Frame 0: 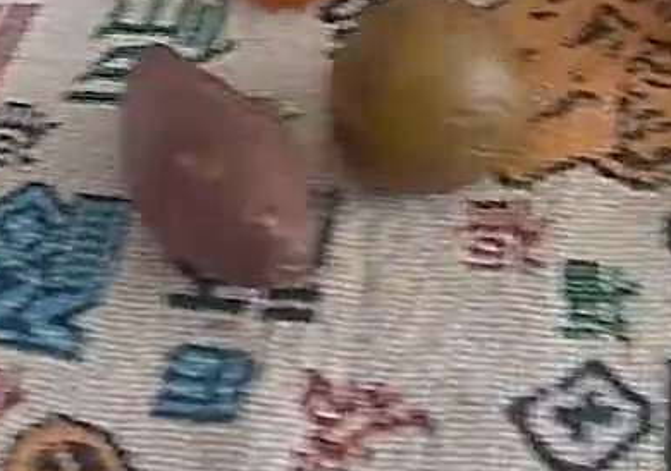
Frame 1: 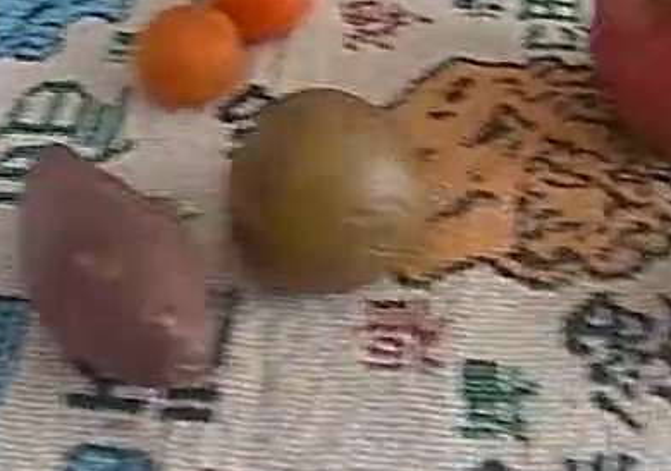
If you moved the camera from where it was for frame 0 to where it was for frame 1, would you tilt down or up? up
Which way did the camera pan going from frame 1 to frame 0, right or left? left
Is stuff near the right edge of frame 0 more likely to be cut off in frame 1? no
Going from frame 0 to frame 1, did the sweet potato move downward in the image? yes
